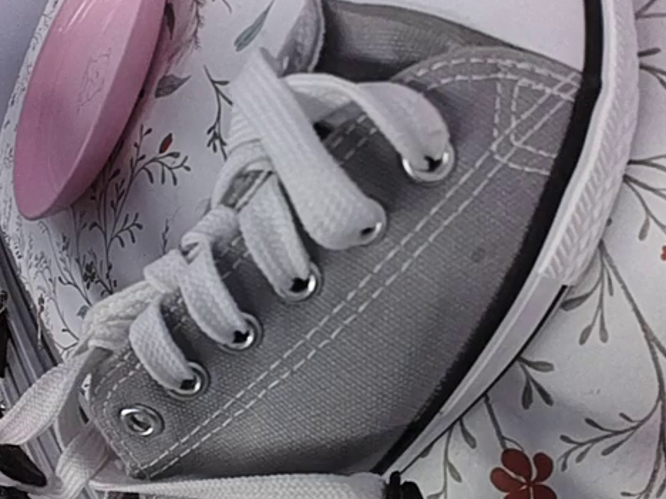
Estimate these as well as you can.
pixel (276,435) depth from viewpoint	0.093 m
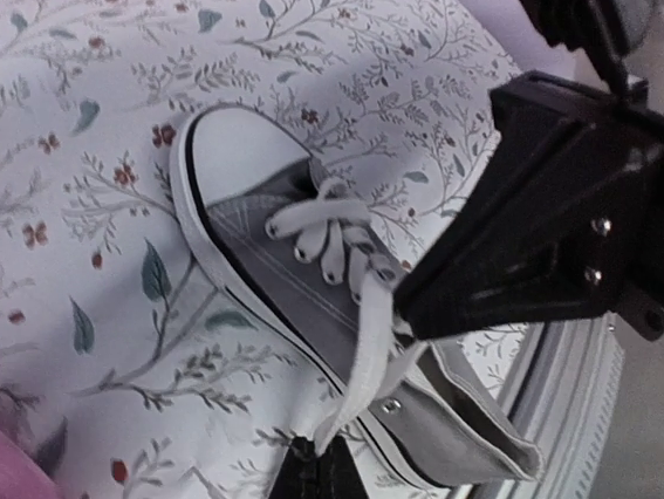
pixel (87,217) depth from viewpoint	0.175 m
